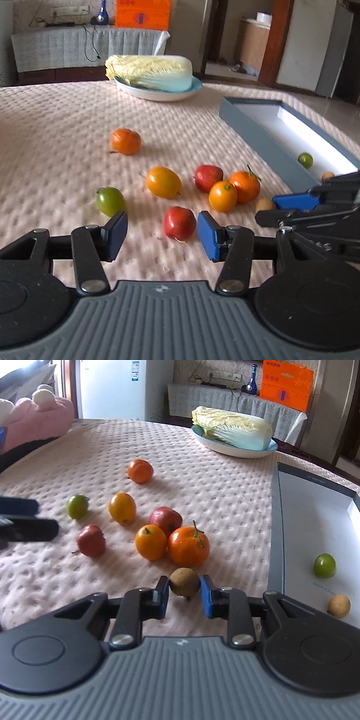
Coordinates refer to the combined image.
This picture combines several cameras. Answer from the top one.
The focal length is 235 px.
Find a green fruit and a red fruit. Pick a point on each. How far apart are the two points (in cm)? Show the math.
Green fruit: at (110, 201), depth ~ 22.0 cm
Red fruit: at (179, 223), depth ~ 20.4 cm
Gap across the image ~ 6.7 cm
Depth gap = 22.0 - 20.4 = 1.6 cm
Straight-line distance = sqrt(gap across the image**2 + depth gap**2) = sqrt(6.7**2 + 1.6**2) = 6.9 cm
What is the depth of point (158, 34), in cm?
159.8
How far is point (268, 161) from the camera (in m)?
0.334
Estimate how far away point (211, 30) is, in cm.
205.7
